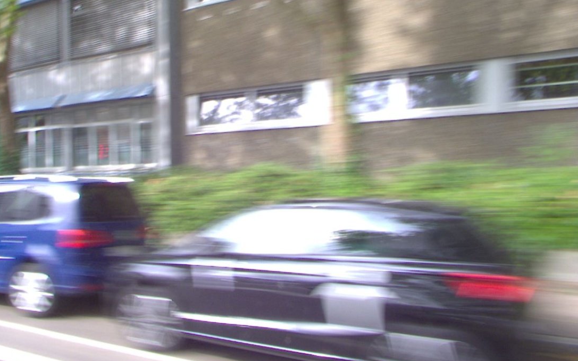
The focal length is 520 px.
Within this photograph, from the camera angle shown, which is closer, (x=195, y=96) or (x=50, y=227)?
(x=50, y=227)

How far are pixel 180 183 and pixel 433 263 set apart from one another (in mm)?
7715

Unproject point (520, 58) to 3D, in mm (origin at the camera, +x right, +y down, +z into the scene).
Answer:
(5163, -2649, 12358)

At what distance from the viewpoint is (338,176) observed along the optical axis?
9.59 metres

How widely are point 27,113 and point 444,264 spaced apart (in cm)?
1883

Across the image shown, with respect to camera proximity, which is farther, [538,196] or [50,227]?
[538,196]

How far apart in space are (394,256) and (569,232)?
13.5ft

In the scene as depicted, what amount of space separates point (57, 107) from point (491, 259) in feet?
55.8

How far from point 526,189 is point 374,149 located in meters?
5.95

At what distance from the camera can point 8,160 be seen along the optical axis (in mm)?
14018

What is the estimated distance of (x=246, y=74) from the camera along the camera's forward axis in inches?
601

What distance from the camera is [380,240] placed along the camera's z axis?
421cm

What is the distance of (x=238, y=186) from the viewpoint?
10.0 meters

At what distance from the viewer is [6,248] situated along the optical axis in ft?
20.0

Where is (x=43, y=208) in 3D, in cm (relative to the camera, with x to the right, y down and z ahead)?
(-306, 34, 624)

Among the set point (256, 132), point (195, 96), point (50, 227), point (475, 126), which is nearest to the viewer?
point (50, 227)

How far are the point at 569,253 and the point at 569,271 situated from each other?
22cm

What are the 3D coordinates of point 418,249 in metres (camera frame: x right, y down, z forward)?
(0.90, 0.46, 3.75)

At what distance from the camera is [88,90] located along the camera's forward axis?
56.8ft

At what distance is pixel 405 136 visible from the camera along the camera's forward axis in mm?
13249

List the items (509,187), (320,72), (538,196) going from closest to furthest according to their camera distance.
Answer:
(538,196)
(509,187)
(320,72)

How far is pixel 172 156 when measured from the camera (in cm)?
1601

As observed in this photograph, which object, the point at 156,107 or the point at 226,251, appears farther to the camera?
the point at 156,107
